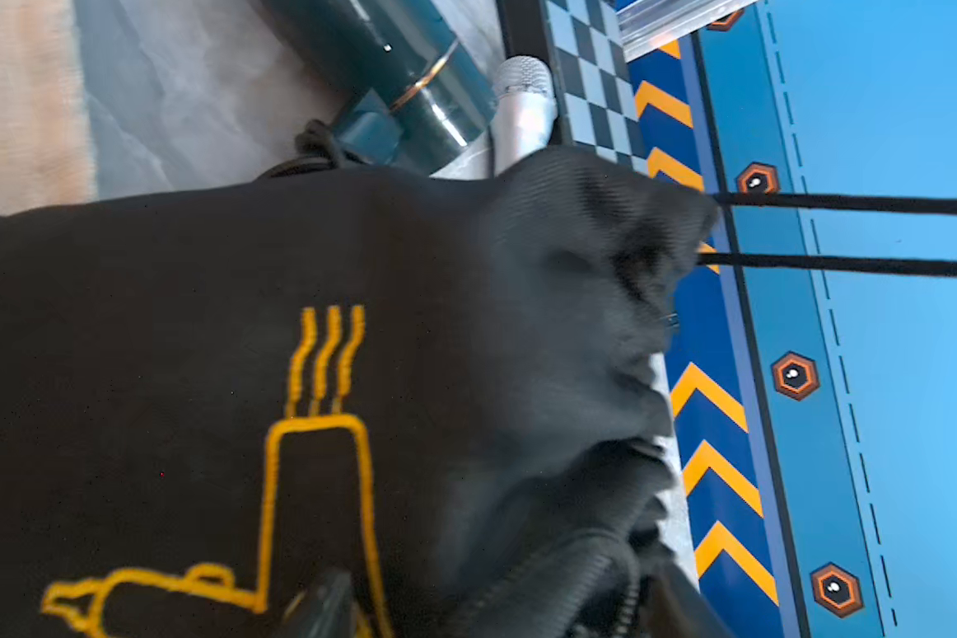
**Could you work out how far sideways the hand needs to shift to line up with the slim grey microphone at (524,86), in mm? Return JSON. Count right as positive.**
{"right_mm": 14}

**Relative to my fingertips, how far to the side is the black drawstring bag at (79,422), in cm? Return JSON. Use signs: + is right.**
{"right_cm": -8.0}

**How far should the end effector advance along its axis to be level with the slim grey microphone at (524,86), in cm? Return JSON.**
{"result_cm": 33.2}

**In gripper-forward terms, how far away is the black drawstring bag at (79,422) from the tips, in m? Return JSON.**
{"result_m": 0.019}

